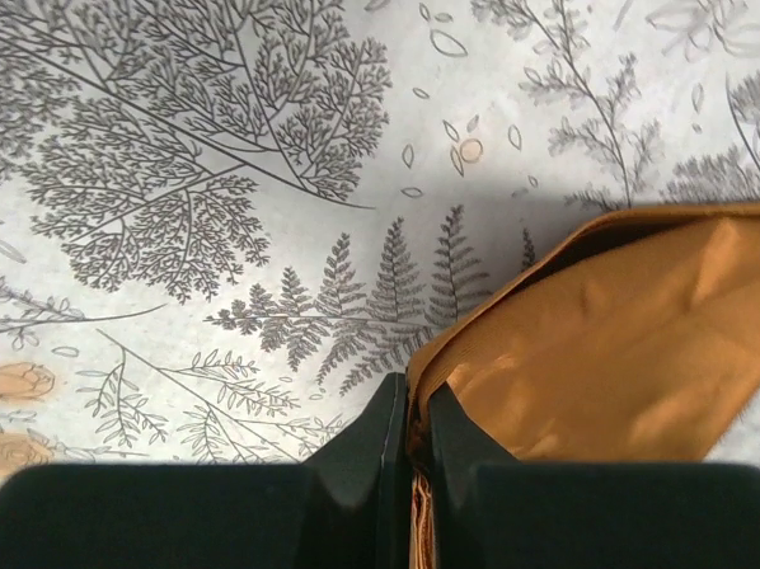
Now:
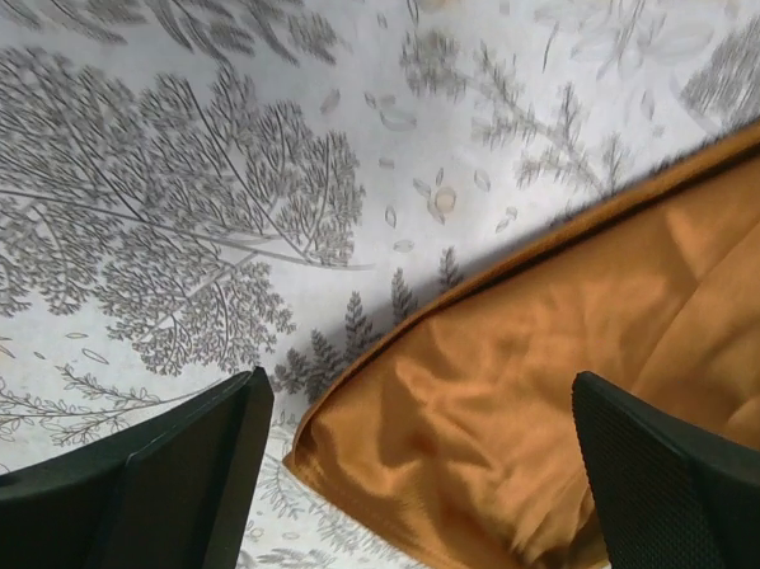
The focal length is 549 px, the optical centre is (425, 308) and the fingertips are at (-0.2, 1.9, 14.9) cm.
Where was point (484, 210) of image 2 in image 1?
[507, 171]
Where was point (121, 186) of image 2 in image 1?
[88, 38]
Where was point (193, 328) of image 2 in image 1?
[146, 239]
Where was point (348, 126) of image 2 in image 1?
[392, 37]
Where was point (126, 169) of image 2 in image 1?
[100, 18]
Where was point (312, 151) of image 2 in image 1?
[341, 56]
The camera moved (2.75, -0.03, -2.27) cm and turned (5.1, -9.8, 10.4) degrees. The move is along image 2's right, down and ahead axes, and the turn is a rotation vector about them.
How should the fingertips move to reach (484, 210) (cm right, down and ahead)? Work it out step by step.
Same point in image 1: (507, 171)
Lens distortion: small
Corrected for the turn = (507, 171) rotated by (-5.1, 9.8, -10.4) degrees = (581, 196)
Shift in x = 581 - 484 = 97 px
Pixels from centre = 581 - 425 = 156 px
Depth = (focal length * move right - pixels from centre * move ahead) / shift = (549 * 2.75 - 156 * (-2.27)) / 97 = (1509.75 - (-354.12)) / 97 = 1863.87 / 97 = 19.2 cm
Right of the camera = (x - centre x) * depth / focal length = (484 - 425) * 19.2 / 549 = 2.1 cm
Down from the camera = (y - centre y) * depth / focal length = (210 - 308) * 19.2 / 549 = -3.4 cm
Offset = (right, down, depth) - fingertips = (2.1, -3.4, 19.2) - (-0.2, 1.9, 14.9) = (2.3, -5.3, 4.3) cm
Between the fingers? no
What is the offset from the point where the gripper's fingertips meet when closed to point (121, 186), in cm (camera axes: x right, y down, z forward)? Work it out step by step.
Same point in image 1: (88, 38)
Lens distortion: small
Corrected for the turn = (88, 38) rotated by (-5.1, 9.8, -10.4) degrees = (181, 165)
Shift in x = 181 - 121 = 60 px
Pixels from centre = 181 - 425 = -244 px
Depth = (focal length * move right - pixels from centre * move ahead) / shift = (549 * 2.75 - (-244) * (-2.27)) / 60 = (1509.75 - 553.88) / 60 = 955.87 / 60 = 15.9 cm
Right of the camera = (x - centre x) * depth / focal length = (121 - 425) * 15.9 / 549 = -8.8 cm
Down from the camera = (y - centre y) * depth / focal length = (186 - 308) * 15.9 / 549 = -3.5 cm
Offset = (right, down, depth) - fingertips = (-8.8, -3.5, 15.9) - (-0.2, 1.9, 14.9) = (-8.6, -5.4, 1.0) cm
Between the fingers? no
